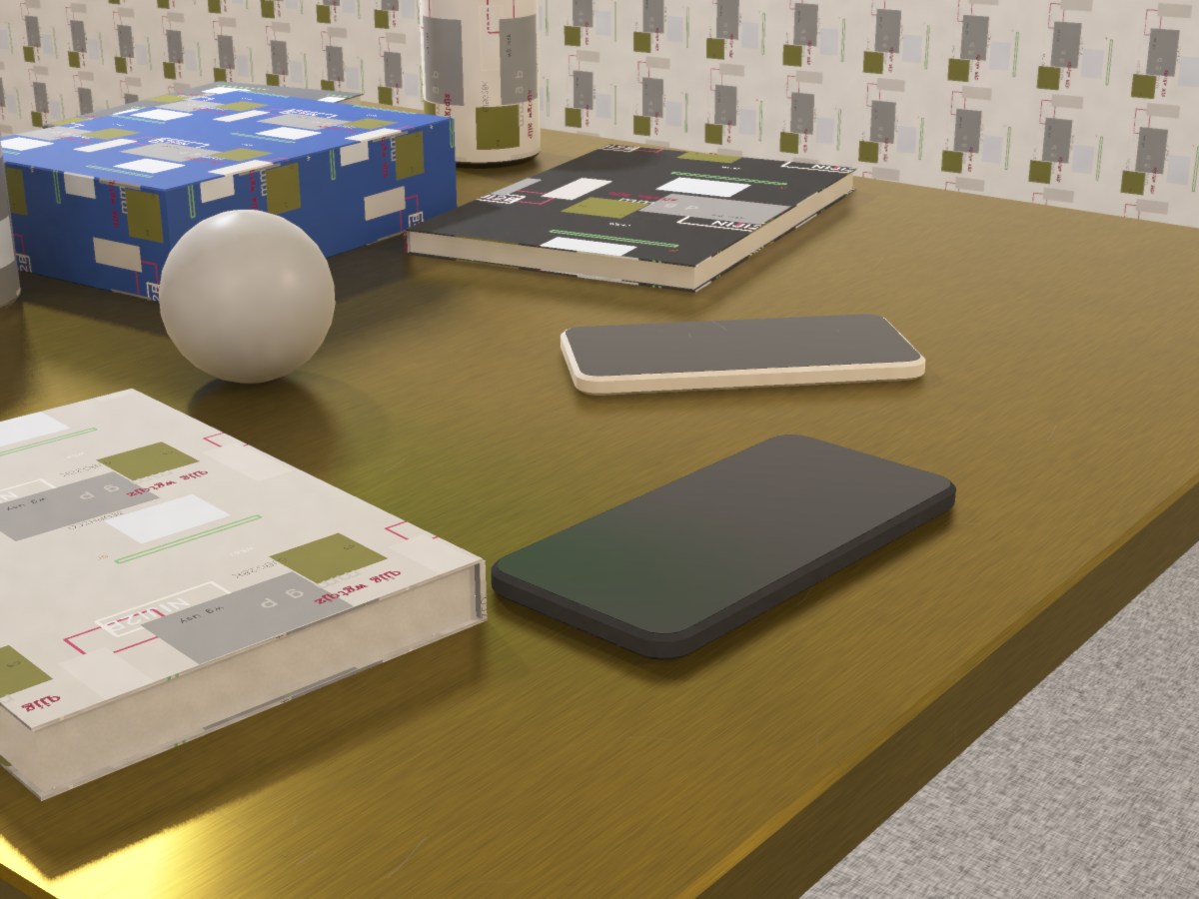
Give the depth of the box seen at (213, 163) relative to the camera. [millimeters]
844 millimetres
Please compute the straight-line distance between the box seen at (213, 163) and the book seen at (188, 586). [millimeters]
406 millimetres
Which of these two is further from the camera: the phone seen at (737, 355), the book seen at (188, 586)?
the phone
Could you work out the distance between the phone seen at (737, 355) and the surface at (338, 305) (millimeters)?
207 millimetres
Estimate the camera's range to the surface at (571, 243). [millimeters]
865 millimetres
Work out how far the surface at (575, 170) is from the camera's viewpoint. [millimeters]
1022 millimetres
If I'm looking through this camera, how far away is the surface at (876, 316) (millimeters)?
766 millimetres
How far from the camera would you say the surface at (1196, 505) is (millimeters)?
617 millimetres
